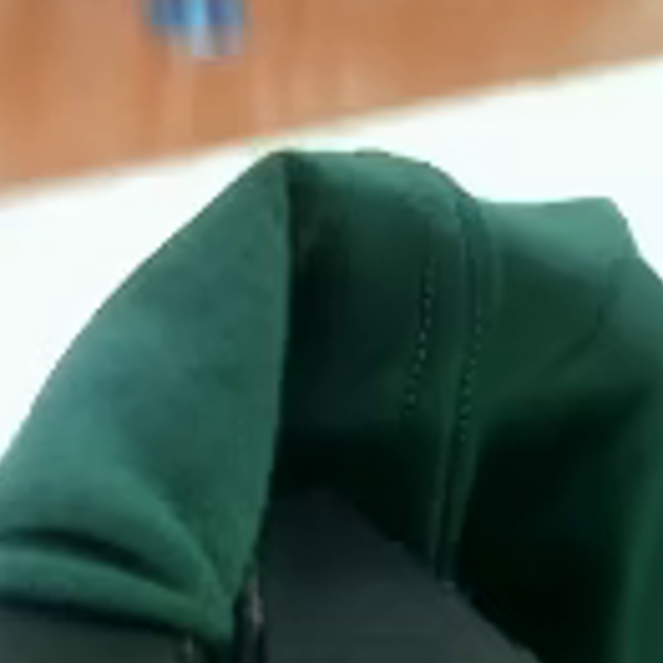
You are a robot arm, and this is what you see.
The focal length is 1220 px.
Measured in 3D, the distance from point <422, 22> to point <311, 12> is 108mm.
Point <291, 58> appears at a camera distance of 1058mm.
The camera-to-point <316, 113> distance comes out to 1016mm.
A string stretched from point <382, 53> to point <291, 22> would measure 87mm.
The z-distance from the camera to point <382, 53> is 1091mm.
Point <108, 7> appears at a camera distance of 1048mm.
